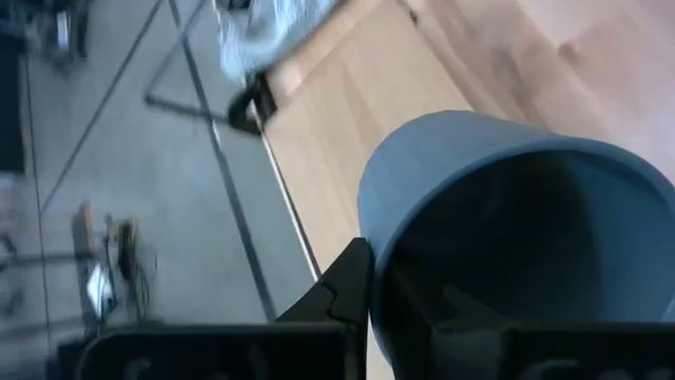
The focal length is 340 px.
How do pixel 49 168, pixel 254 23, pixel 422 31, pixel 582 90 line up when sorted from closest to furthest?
pixel 582 90, pixel 422 31, pixel 254 23, pixel 49 168

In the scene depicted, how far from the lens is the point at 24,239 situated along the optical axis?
3988 mm

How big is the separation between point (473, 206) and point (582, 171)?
0.04 metres

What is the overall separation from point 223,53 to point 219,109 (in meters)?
1.63

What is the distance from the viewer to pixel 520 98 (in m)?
0.28

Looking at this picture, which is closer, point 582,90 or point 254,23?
point 582,90

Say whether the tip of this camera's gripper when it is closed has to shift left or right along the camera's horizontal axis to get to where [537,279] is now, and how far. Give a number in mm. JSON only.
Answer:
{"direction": "right", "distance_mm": 66}

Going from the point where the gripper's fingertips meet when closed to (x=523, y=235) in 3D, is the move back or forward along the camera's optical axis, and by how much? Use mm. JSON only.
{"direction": "forward", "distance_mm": 29}

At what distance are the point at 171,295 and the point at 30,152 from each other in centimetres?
374.6

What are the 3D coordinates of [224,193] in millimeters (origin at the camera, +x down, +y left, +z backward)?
(1, 646, -1896)

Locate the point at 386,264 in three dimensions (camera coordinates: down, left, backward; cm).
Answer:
(1.8, -1.2, -8.7)

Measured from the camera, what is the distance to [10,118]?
3.95m

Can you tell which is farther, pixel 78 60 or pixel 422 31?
pixel 78 60

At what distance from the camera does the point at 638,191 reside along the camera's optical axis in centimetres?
9.6

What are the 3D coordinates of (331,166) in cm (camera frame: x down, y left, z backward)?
(-2.7, 0.8, -33.5)

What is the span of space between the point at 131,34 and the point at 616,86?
345.2 cm

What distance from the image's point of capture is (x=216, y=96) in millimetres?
2014

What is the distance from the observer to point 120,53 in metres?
2.92

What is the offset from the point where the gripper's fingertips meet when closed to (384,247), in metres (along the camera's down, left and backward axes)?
(-0.005, -0.001, 0.022)

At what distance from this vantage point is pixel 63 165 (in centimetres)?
366.4

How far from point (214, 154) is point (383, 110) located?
1846 mm

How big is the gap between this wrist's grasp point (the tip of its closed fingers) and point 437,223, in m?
0.05

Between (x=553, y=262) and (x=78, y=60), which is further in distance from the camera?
(x=78, y=60)

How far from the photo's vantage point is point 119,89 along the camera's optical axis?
2.88 metres

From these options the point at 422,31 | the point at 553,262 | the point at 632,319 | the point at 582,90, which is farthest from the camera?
the point at 422,31

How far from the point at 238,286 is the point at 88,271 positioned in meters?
1.83

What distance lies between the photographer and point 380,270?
0.09 metres
